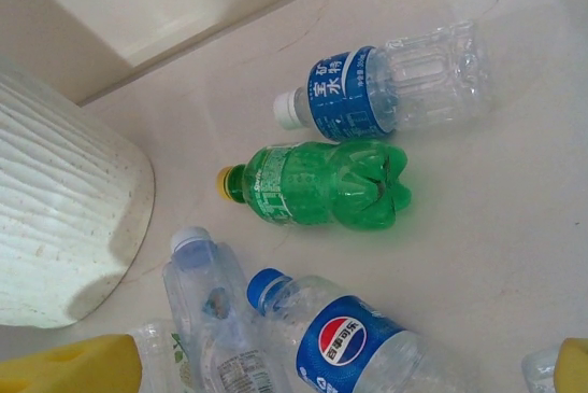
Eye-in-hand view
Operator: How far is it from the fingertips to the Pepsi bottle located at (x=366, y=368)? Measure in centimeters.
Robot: 12.3
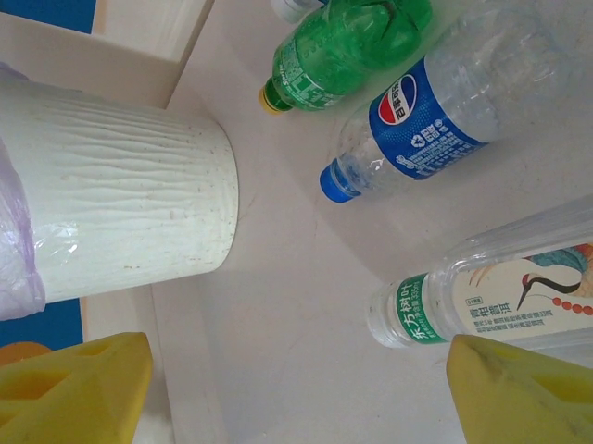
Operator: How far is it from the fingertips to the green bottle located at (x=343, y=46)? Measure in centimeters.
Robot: 19.2
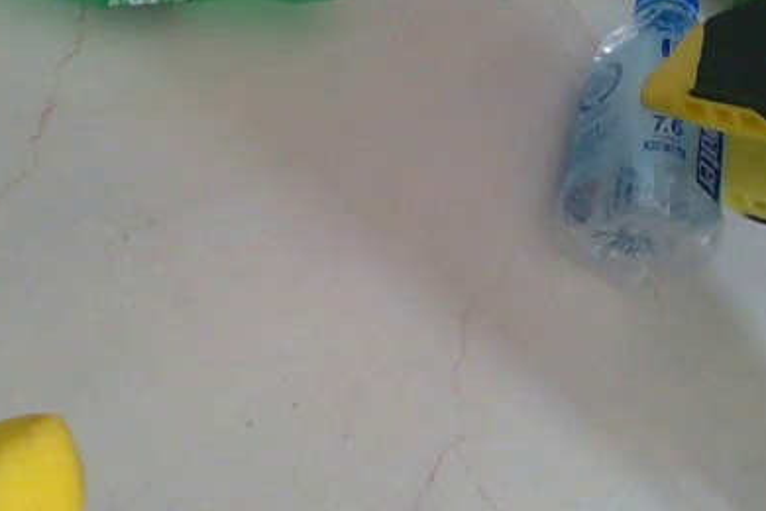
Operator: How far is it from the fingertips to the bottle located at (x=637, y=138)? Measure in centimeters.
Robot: 23.9
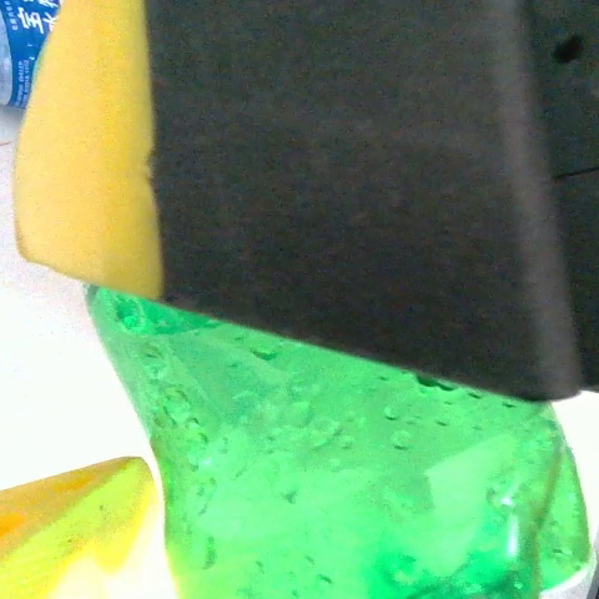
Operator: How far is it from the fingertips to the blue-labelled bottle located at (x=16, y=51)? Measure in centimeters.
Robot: 28.8
